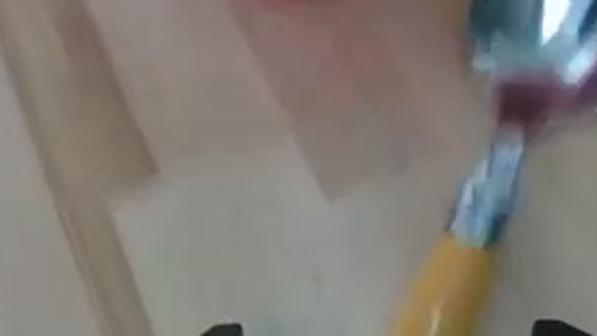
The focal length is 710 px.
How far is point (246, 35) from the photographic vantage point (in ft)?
0.570

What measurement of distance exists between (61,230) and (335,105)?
67 mm

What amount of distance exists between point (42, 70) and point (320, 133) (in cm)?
7.2

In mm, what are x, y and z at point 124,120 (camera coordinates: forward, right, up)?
(167, -40, 11)

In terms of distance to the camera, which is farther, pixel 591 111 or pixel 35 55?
pixel 35 55

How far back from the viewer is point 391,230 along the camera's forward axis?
5.77 inches

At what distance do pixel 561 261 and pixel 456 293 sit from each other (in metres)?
0.025

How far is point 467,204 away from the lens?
144 millimetres

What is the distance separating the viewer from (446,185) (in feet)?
0.491

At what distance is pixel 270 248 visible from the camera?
0.486ft

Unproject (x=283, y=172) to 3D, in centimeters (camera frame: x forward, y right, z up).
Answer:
(15.6, -0.3, -0.1)

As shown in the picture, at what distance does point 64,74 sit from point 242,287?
0.072m

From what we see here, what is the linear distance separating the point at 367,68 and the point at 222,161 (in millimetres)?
40

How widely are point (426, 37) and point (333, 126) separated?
0.032 meters

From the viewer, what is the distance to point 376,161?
0.154 meters

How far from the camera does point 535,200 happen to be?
0.477 feet

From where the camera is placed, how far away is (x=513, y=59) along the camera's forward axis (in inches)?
5.79

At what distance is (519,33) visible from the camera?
145mm

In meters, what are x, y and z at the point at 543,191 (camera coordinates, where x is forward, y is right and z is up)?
(0.146, 0.052, -0.005)
